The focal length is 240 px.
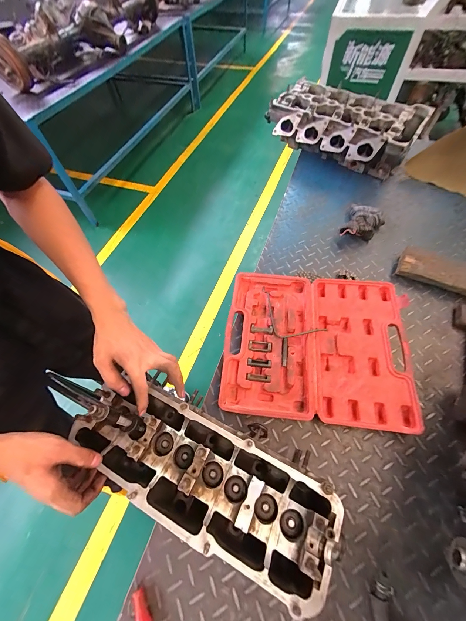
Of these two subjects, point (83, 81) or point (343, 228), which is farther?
point (83, 81)

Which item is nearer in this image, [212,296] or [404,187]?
[404,187]

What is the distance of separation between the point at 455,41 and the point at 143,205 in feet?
6.643

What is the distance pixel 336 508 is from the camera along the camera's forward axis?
0.321 metres

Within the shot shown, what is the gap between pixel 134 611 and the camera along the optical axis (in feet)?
1.155

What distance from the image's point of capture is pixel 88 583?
35.32 inches

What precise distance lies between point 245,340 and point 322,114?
804 mm

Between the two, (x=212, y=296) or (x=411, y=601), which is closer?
(x=411, y=601)

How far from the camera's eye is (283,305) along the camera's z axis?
1.935 ft

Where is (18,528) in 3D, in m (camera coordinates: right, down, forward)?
(-0.859, 0.875, 0.961)

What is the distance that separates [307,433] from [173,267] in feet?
4.915

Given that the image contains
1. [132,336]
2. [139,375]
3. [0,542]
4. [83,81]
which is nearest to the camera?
[139,375]

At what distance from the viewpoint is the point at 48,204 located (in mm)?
367

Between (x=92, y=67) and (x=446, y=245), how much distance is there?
8.371ft

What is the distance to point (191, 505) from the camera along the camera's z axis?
37.1 cm

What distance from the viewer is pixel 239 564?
11.69 inches

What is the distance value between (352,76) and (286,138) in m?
0.878

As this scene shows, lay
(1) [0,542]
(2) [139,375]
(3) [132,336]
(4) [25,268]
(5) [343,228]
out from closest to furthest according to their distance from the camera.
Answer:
1. (2) [139,375]
2. (3) [132,336]
3. (4) [25,268]
4. (5) [343,228]
5. (1) [0,542]

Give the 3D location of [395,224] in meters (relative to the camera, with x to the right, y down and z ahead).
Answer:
(0.513, -0.271, 0.757)

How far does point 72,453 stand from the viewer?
0.319 metres

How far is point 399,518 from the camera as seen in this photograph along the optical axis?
0.414 metres

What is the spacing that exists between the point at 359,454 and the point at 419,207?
30.11 inches

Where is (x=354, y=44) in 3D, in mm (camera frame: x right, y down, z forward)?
(612, -1334, 1204)
